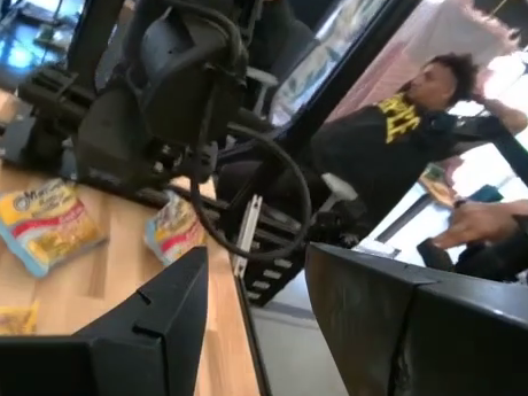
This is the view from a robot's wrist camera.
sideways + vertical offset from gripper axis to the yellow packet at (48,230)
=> left: 231 mm, down: 143 mm
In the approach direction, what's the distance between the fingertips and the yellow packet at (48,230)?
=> 331 mm
